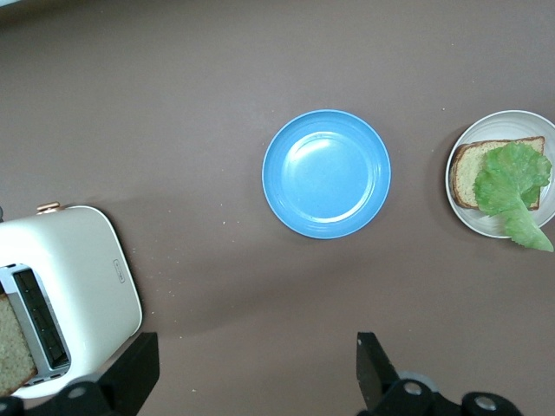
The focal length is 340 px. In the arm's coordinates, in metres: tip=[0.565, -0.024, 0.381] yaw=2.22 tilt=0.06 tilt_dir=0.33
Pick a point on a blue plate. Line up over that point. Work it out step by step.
Blue plate: pixel (326, 168)
Where the gripper would land: (278, 217)
Offset right in the image ~ 0.076 m
Offset up in the image ~ 0.074 m
Image right, in the arm's axes = (cos(yaw), sin(yaw)) = (cos(2.22), sin(2.22)) = (-0.605, 0.797)
Image up, in the arm's axes = (-sin(yaw), cos(yaw)) = (-0.797, -0.605)
Move = offset right * image right + offset up * image up = 0.076 * (-0.605, 0.797) + 0.074 * (-0.797, -0.605) = (-0.105, 0.016) m
Target = tip + move = (0.565, -0.024) + (-0.105, 0.016) = (0.460, -0.008) m
Length of the move = sqrt((-0.105)**2 + 0.016**2) = 0.106 m
Lined up before moving (within 0.02 m)? 0.106 >= 0.02, so no
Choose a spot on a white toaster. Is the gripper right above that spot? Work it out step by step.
White toaster: pixel (66, 281)
Where the gripper would land: (278, 217)
Offset right in the image ~ -0.255 m
Offset up in the image ~ -0.051 m
Image right, in the arm's axes = (cos(yaw), sin(yaw)) = (cos(2.22), sin(2.22)) = (-0.605, 0.797)
Image up, in the arm's axes = (-sin(yaw), cos(yaw)) = (-0.797, -0.605)
Move = offset right * image right + offset up * image up = -0.255 * (-0.605, 0.797) + (-0.051) * (-0.797, -0.605) = (0.195, -0.172) m
Target = tip + move = (0.565, -0.024) + (0.195, -0.172) = (0.760, -0.196) m
Length of the move = sqrt(0.195**2 + (-0.172)**2) = 0.260 m
Lined up (within 0.02 m)? 0.260 >= 0.02, so no
